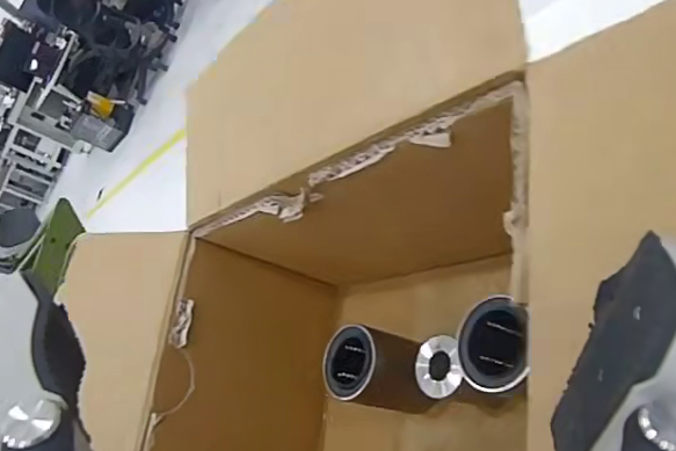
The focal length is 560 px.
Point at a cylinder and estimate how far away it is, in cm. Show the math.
Location: (368, 364)
Endpoints: (373, 406), (387, 332)
Span in pixels = √((387 − 373)² + (406 − 332)²) = 75 px
True span ≈ 4.8 cm
Depth = focal length × true span ÷ span in pixels = 560 × 4.8 ÷ 75 = 35.8 cm
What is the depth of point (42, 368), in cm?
9.2
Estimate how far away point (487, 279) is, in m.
0.385
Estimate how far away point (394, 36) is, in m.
0.263
